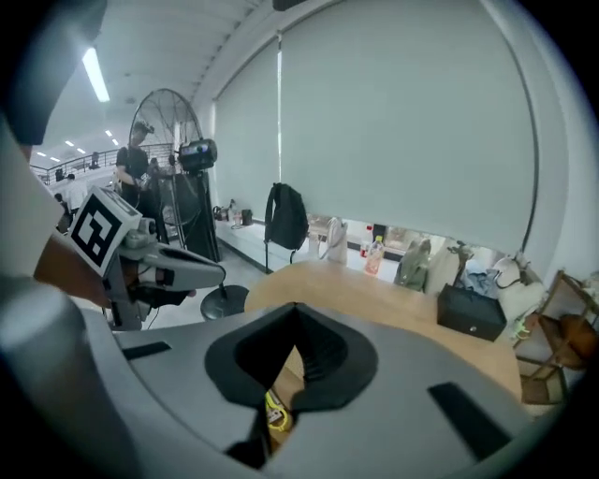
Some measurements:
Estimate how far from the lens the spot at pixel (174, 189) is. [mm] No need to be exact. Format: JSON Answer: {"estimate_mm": 1149}
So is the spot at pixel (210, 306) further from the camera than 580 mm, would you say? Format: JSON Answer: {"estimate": true}
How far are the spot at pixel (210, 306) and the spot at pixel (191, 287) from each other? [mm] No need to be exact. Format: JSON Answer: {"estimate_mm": 1048}
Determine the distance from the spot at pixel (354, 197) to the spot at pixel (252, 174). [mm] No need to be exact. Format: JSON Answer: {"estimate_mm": 1179}
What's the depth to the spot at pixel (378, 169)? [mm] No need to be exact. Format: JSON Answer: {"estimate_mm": 704}
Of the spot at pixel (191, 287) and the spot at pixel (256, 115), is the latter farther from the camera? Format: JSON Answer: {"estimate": true}
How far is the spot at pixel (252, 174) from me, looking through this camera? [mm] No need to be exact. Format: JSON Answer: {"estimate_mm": 1497}
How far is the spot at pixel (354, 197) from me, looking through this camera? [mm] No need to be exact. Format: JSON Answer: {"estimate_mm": 843}
